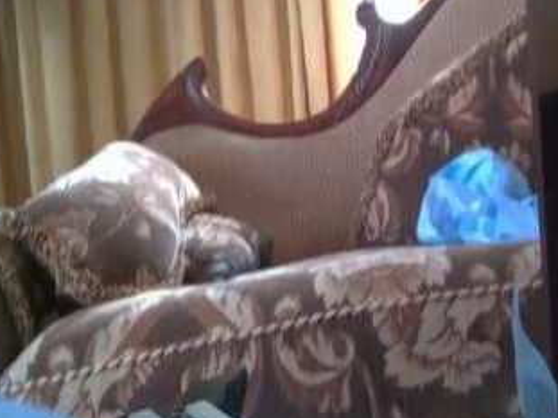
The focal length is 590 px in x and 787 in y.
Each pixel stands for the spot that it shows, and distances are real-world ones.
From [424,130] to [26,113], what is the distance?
1.882 metres

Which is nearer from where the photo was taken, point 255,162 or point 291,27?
point 255,162

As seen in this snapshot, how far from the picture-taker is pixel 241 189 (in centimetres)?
182.2

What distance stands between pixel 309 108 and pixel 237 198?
71.4 cm

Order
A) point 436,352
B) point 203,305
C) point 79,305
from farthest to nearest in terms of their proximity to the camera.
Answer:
1. point 79,305
2. point 203,305
3. point 436,352

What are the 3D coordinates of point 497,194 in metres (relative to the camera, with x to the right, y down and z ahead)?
(0.513, -0.025, 1.310)

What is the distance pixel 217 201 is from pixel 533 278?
3.606ft

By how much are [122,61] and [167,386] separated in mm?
1824

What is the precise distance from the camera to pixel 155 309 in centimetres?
104.2

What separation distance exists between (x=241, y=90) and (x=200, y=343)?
65.56 inches

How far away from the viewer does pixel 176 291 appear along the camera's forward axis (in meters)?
1.077

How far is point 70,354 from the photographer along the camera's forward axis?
1.020 meters

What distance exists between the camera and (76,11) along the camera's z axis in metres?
2.573

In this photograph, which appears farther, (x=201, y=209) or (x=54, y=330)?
(x=201, y=209)

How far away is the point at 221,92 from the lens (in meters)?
2.547

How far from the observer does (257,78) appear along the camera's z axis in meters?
2.524

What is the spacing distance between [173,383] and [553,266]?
24.43 inches

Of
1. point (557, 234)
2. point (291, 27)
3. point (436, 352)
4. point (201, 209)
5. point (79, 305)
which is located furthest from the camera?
point (291, 27)

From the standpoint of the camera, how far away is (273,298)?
997mm

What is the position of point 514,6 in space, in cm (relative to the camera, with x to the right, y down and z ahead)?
(74.0, -47.9, 174.5)

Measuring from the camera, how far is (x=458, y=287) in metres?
0.930

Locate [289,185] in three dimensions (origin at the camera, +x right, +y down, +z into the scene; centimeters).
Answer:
(3.9, -5.5, 180.7)

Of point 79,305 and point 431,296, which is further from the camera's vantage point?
point 79,305
